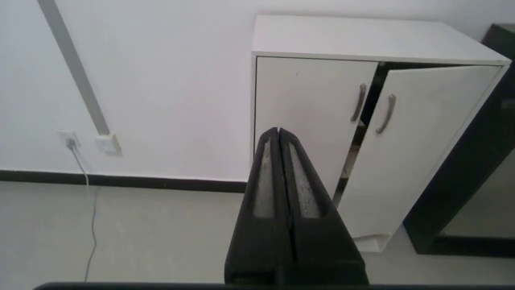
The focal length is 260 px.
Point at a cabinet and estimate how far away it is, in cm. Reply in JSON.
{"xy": [362, 36], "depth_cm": 55.3}
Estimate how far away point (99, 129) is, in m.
0.910
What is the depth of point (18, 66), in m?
0.792
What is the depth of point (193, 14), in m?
0.684
